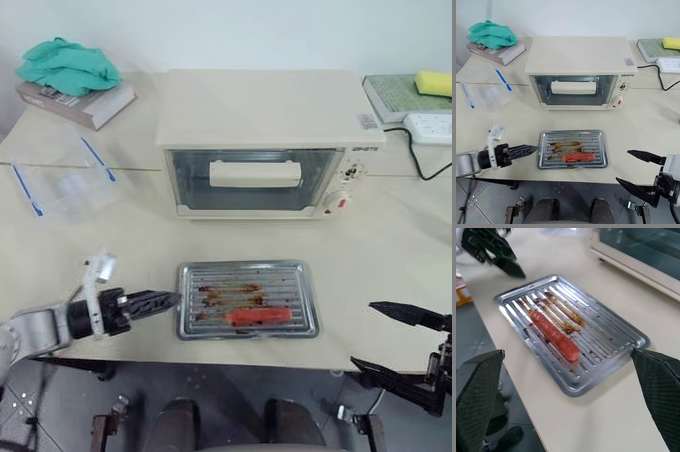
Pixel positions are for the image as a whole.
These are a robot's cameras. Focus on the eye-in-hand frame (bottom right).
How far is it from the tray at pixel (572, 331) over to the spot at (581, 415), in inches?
About 5.0 inches, straight-line.
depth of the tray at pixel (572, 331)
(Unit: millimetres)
Approximately 284 millimetres.
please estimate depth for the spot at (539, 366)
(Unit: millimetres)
Close to 247 millimetres.
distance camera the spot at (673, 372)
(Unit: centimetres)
About 7.1 centimetres.
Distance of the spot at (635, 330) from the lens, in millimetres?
It's about 282 millimetres away.
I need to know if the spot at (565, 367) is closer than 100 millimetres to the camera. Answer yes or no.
no
